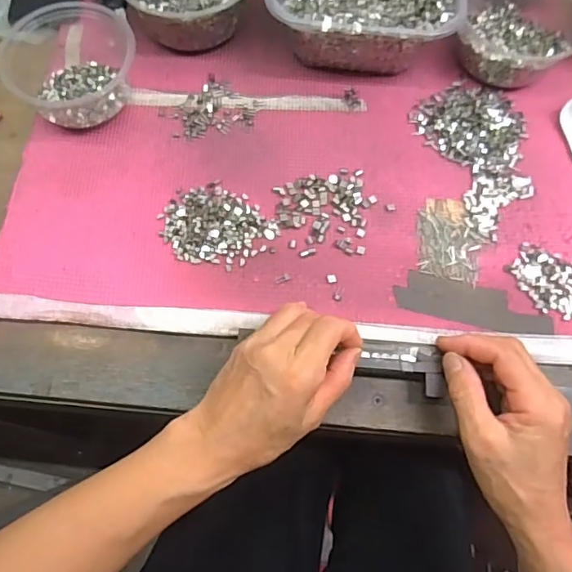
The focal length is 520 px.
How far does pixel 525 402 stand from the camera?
336 mm

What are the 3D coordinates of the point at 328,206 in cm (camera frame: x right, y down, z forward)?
(3.6, -7.0, 44.7)

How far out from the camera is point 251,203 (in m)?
0.445

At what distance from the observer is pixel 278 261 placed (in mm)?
429

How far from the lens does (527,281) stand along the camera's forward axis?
1.399 feet

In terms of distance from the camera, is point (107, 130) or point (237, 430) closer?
point (237, 430)

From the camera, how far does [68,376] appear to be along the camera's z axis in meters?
0.398

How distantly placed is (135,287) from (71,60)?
0.256 m

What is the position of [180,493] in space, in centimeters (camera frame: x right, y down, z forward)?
(-6.5, 12.8, 32.1)

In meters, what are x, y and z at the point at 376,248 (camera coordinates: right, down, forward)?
(0.075, -0.032, 0.436)

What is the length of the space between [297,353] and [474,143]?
27.6cm

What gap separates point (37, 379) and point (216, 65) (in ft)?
1.096

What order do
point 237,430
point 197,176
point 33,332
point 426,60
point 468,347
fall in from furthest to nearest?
point 426,60, point 197,176, point 33,332, point 468,347, point 237,430

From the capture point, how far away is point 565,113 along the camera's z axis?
480 mm

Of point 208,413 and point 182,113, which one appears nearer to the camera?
point 208,413

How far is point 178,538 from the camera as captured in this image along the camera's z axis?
0.526 metres

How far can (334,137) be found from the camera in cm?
47.7

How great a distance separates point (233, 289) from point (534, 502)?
24.8 cm

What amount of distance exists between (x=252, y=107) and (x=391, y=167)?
0.471ft

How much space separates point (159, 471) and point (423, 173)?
0.328 meters

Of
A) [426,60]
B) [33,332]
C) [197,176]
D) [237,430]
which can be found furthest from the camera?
[426,60]

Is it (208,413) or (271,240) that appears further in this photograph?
(271,240)

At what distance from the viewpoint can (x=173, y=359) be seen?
403 millimetres
